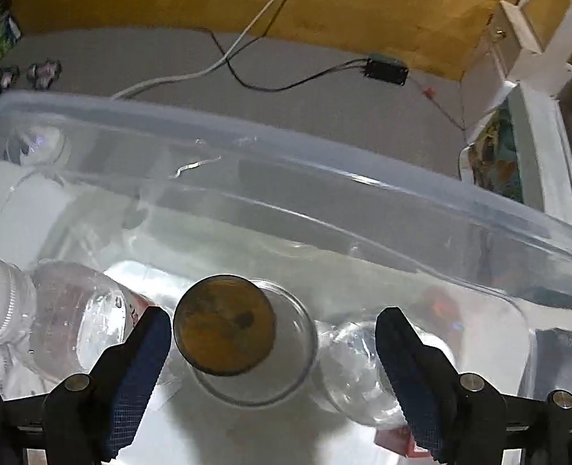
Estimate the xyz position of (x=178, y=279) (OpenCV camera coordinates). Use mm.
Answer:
(-102, 45, 318)

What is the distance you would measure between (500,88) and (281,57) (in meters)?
0.484

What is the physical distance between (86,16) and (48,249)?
0.890 metres

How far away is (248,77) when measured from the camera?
0.702 meters

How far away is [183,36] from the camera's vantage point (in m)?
0.765

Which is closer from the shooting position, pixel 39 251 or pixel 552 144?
pixel 39 251

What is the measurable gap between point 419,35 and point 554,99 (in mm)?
354

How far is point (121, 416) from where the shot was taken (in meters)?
0.068

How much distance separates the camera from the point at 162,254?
329mm

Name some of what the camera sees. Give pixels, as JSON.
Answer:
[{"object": "water bottle", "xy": [58, 314]}, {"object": "brown lid", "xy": [224, 329]}]

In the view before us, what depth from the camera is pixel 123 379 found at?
7.3 centimetres

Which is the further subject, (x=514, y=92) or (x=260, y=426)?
(x=514, y=92)

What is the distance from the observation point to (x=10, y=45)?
2.643 feet

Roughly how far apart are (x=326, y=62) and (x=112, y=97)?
19.68 inches

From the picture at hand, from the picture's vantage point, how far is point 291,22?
71.9cm

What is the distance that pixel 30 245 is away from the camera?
33.3cm

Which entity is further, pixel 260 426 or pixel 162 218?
pixel 162 218

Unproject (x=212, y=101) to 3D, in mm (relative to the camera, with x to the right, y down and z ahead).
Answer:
(-151, -272, 672)
